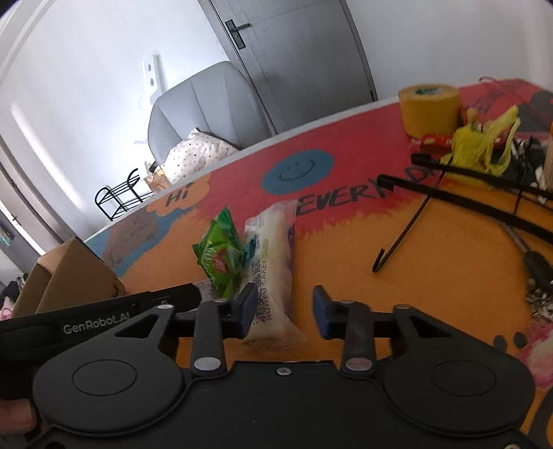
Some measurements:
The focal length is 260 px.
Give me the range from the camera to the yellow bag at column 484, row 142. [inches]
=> 6.7 inches
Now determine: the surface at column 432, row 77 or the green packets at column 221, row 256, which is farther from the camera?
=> The surface at column 432, row 77
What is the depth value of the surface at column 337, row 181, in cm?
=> 27.1 centimeters
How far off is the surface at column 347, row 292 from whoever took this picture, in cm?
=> 17.7 centimeters
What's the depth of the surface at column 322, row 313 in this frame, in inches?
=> 3.9 inches
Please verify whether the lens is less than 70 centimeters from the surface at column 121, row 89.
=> No
